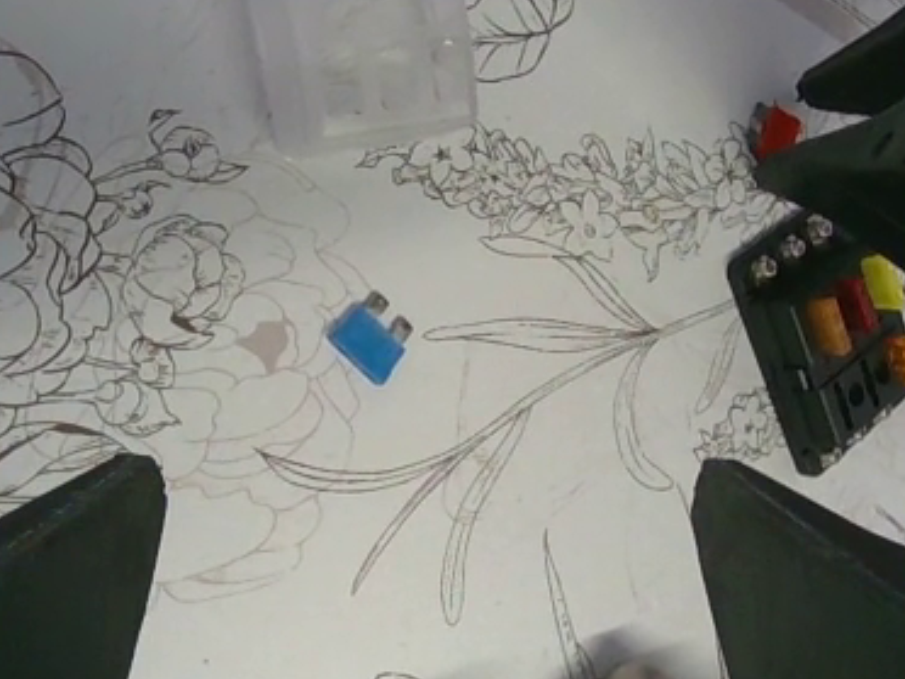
In this wrist-cam shot, is the yellow fuse at 886,290 on the left or the right side of the fingers?
a: left
b: right
b: right
find the forward offset of the yellow fuse at 886,290 from the fingertips along the gripper's axis
a: 5.2 cm
b: 8.5 cm
c: 3.2 cm
d: 13.8 cm
d: 13.8 cm
Do you know how far the fingertips are from the blue fuse at 373,346?
a: 10.7 cm
b: 5.0 cm
a: 10.7 cm
